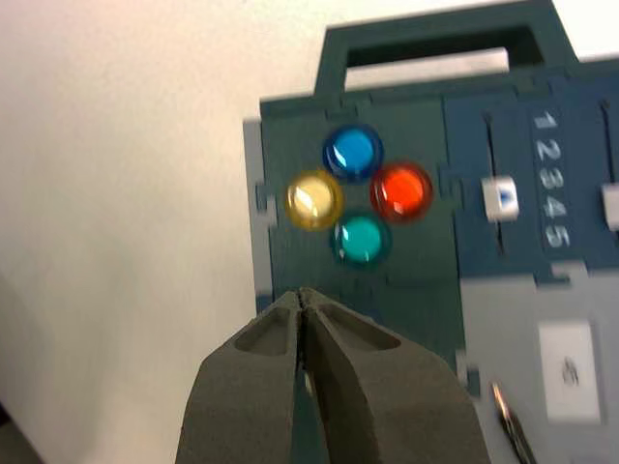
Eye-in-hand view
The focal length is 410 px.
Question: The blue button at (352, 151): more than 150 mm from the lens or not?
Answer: Yes

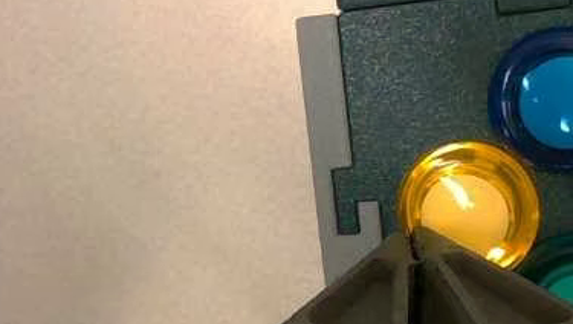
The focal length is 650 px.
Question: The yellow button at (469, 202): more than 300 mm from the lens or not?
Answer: No

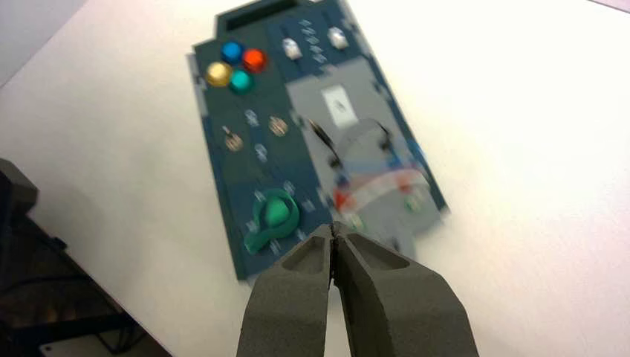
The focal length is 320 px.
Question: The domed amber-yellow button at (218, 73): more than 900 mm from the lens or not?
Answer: No

